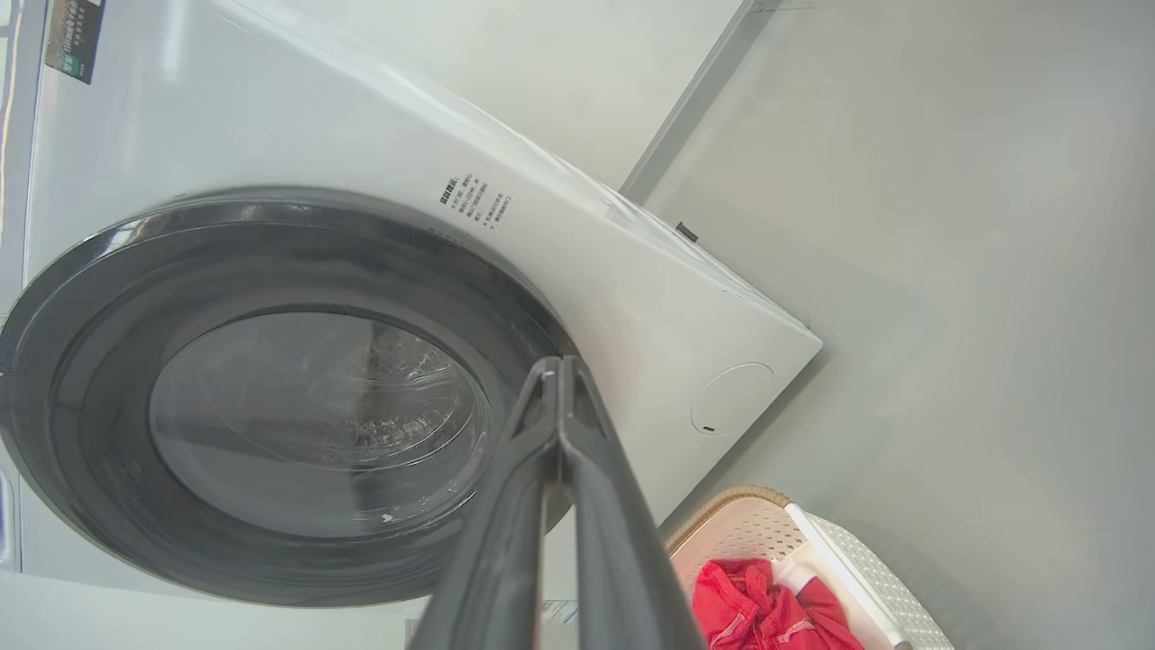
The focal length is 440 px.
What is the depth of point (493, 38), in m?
0.795
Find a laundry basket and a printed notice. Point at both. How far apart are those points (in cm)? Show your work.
Laundry basket: at (747, 524), depth ≈ 47.3 cm
Printed notice: at (471, 197), depth ≈ 34.8 cm
Difference across the image ≈ 40.9 cm
Depth difference = 47.3 − 34.8 = 12.5 cm
Total distance = √(difference across the image² + depth difference²) = √(40.9² + 12.5²) = 42.8 cm
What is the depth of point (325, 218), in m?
0.293
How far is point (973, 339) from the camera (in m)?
0.425
